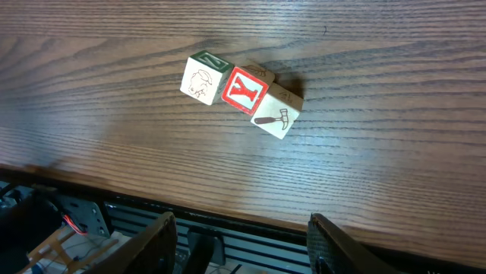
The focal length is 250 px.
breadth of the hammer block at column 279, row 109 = 29 mm
